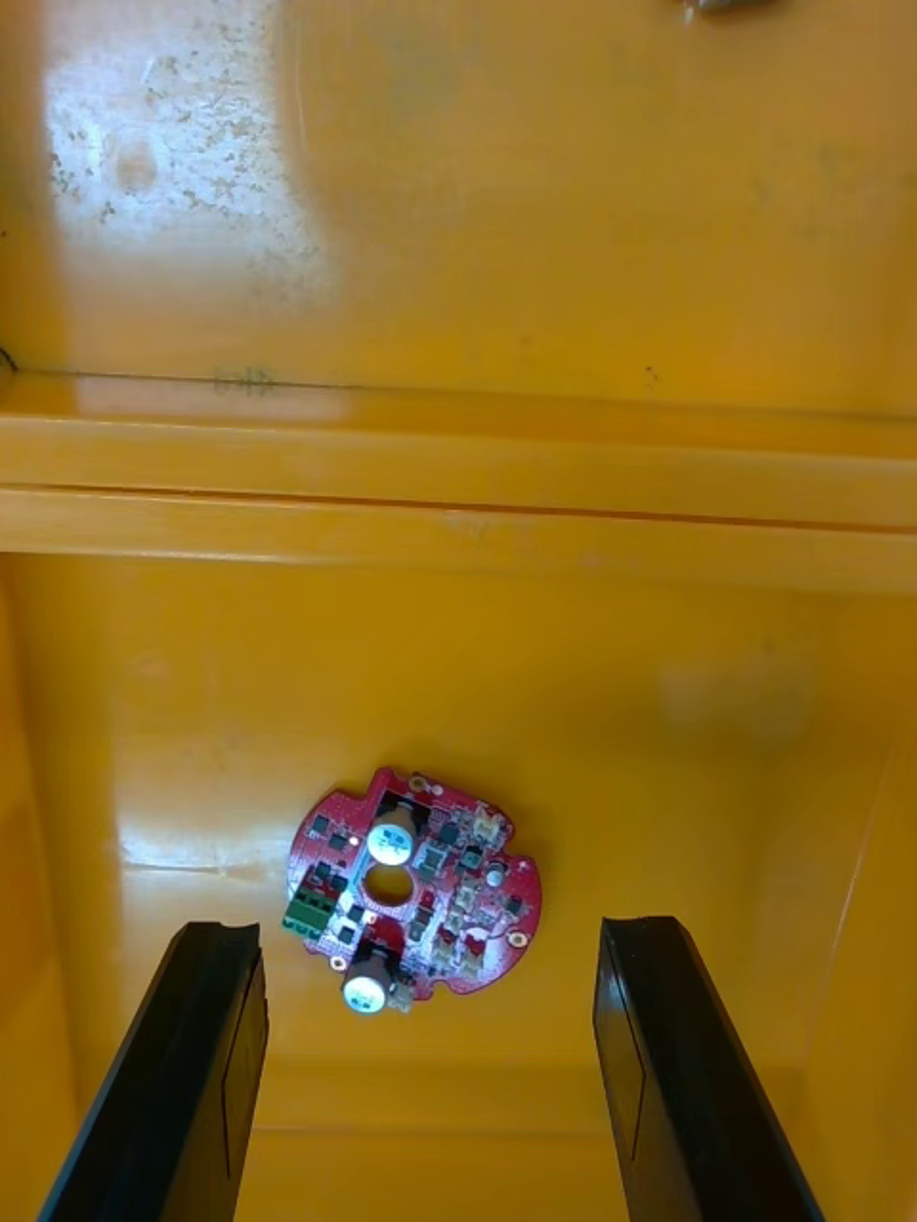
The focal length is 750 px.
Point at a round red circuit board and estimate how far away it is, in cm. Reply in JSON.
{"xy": [409, 915], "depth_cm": 26.9}
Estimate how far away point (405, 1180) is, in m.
0.311
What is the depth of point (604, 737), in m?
0.260
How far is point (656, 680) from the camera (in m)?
0.254
